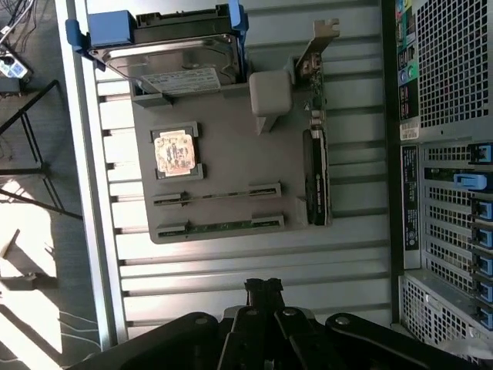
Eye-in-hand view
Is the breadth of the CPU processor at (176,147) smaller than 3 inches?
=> Yes.
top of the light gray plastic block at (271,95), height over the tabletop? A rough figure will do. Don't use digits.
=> Six inches.
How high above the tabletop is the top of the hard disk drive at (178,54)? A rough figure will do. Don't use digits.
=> Six inches.
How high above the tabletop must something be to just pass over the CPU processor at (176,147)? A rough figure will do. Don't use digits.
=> One inch.
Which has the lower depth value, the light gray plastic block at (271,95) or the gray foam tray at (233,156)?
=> The light gray plastic block.
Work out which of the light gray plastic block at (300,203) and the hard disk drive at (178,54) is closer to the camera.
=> The hard disk drive.
